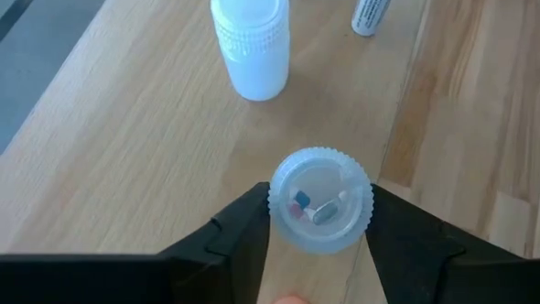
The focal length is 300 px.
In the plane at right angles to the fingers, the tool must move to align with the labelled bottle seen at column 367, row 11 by 3.1 centimetres to the right and 7.0 centimetres up.
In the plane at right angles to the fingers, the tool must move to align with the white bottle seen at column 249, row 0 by 2.9 centimetres to the left and 7.0 centimetres up.
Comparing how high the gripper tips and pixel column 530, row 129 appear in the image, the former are lower.
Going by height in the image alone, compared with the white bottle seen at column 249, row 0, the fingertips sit lower.
